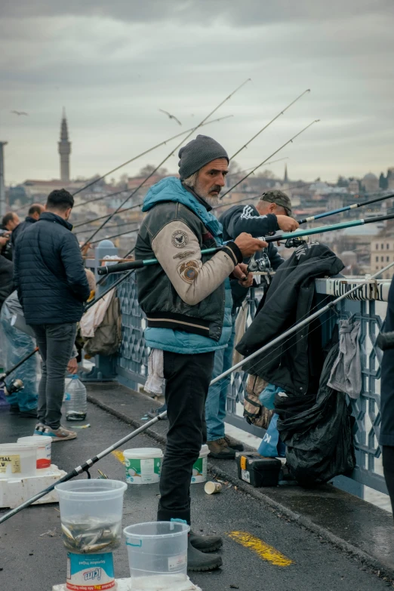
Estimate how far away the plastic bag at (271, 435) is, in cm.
527.7
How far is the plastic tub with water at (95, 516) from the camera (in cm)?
337.5
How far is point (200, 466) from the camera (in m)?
5.344
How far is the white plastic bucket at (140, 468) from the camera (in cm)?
536.3
